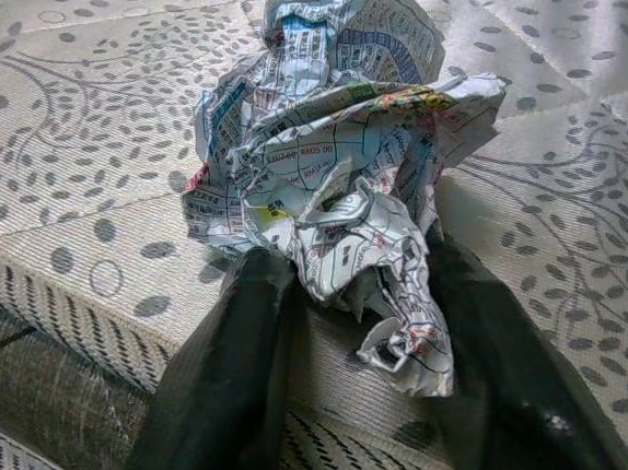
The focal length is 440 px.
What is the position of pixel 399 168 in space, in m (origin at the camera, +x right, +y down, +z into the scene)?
(0.019, -0.015, 0.099)

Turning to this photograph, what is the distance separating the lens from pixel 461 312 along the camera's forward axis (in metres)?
0.078

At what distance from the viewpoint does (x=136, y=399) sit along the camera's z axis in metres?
0.096

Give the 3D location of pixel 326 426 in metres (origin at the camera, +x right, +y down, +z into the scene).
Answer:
(0.002, 0.036, 0.084)

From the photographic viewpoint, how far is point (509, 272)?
0.342ft

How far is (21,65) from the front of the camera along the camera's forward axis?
0.162 m

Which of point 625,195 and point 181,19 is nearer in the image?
point 625,195

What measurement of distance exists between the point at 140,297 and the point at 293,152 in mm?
48

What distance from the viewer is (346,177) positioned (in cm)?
9.6

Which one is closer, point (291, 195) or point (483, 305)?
point (483, 305)

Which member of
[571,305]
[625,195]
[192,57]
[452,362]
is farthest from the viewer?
[192,57]

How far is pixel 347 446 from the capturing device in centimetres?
8.2

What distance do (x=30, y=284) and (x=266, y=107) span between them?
7.0cm

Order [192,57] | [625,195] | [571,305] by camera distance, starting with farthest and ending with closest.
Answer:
[192,57]
[625,195]
[571,305]

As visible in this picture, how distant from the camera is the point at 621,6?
18.3cm

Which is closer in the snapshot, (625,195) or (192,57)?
(625,195)

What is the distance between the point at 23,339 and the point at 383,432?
0.277ft

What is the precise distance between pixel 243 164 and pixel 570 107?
0.110 m

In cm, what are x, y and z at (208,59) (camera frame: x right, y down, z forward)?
(-3.8, -6.4, 16.2)

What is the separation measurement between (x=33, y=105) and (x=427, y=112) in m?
0.129

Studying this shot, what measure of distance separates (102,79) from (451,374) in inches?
5.83

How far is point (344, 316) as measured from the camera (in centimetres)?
10.0

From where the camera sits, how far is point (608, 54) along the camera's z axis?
0.162 meters
